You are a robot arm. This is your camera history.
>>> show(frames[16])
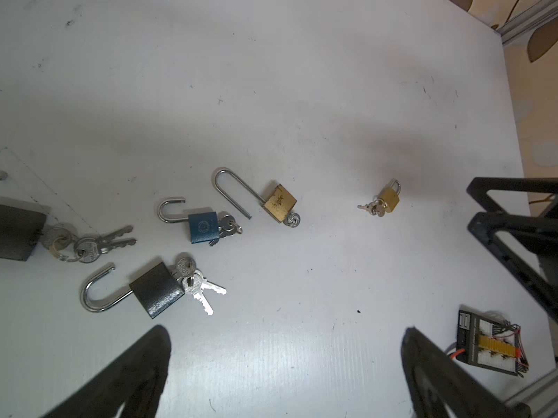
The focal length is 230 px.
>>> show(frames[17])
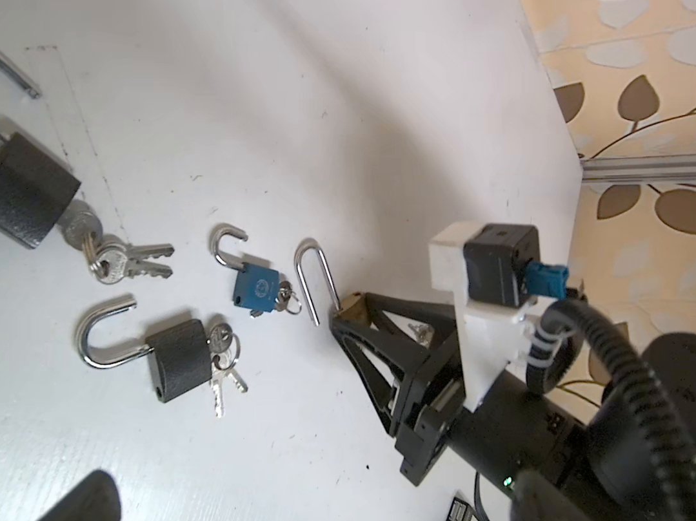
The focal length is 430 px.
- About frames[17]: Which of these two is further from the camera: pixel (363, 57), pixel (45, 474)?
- Pixel (363, 57) lies farther out.
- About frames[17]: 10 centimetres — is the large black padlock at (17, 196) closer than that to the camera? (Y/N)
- N.
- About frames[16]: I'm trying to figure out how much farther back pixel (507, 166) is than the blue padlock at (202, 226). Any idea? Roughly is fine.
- 26 centimetres behind.
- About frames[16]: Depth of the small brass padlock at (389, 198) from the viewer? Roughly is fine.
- The camera is 31 centimetres from the small brass padlock at (389, 198).
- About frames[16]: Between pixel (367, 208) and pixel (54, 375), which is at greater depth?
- That's pixel (367, 208).
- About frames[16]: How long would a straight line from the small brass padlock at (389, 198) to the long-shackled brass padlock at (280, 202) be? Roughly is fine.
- Roughly 16 centimetres in a straight line.
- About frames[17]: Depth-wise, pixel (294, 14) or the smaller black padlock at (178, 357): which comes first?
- The smaller black padlock at (178, 357) is the nearer one.
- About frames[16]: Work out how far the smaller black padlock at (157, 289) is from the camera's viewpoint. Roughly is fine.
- The smaller black padlock at (157, 289) sits about 19 centimetres away.
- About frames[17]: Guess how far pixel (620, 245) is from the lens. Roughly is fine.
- Maybe 85 centimetres.
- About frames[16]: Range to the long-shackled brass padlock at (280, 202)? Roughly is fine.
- Somewhere near 24 centimetres.
